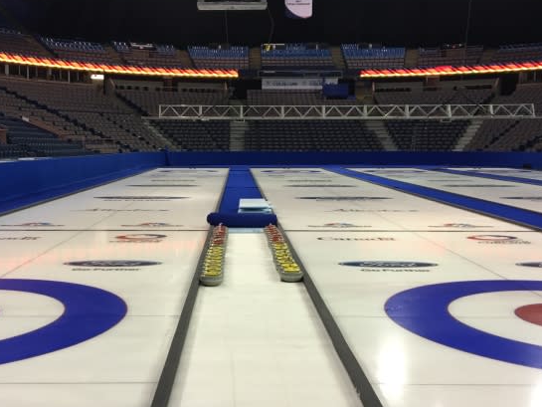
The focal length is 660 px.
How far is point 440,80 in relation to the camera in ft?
170

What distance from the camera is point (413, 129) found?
45.8 m

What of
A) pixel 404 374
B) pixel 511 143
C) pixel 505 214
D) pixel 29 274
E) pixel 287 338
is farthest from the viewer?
pixel 511 143

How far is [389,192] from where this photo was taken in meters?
17.2

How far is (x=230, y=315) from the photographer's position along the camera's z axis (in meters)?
4.81

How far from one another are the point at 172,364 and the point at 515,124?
140 ft

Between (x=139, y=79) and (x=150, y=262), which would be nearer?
(x=150, y=262)

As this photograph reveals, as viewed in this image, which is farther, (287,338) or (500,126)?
(500,126)

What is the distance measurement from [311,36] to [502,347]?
167 feet

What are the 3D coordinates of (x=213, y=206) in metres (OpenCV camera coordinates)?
(-1.17, 0.06, 13.23)

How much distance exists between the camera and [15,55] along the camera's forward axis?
41679mm

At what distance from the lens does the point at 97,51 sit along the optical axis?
47.6 m

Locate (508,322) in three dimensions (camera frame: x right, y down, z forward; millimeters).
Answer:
(1654, 831, 4627)

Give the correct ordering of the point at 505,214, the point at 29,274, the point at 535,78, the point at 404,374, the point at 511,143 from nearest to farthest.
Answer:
1. the point at 404,374
2. the point at 29,274
3. the point at 505,214
4. the point at 511,143
5. the point at 535,78

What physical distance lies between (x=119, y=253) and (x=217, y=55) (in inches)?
1784

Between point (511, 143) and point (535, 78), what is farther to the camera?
point (535, 78)

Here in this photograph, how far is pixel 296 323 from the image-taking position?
4608 mm

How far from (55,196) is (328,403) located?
1313cm

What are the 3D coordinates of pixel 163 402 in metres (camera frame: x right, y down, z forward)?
(-0.50, 0.93, 3.07)

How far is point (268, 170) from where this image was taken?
31357 mm

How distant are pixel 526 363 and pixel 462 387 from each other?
601 mm

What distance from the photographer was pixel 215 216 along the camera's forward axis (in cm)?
1001

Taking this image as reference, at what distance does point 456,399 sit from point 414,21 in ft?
168
